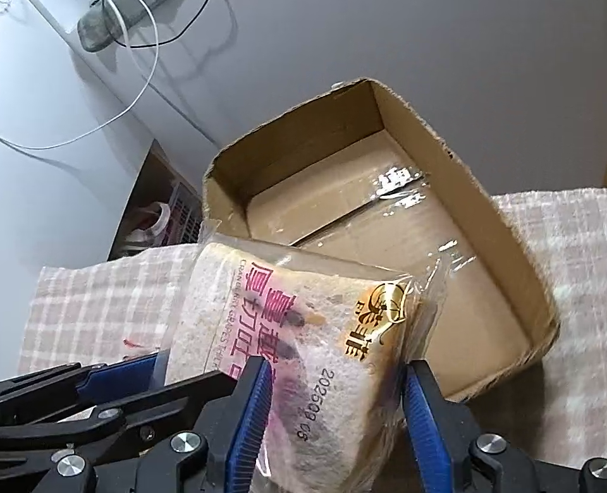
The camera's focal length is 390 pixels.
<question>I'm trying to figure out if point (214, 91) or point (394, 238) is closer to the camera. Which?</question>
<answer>Pretty sure it's point (394, 238).</answer>
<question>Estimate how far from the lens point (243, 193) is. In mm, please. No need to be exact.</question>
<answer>Somewhere near 364 millimetres.</answer>
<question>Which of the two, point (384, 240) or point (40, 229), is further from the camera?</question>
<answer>Looks like point (40, 229).</answer>
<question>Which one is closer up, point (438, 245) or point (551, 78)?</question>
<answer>Point (438, 245), it seems.</answer>
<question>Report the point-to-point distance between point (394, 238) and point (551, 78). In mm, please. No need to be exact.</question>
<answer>Straight line: 514 millimetres.</answer>
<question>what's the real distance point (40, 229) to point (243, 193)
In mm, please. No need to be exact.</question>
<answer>401 millimetres or so.</answer>
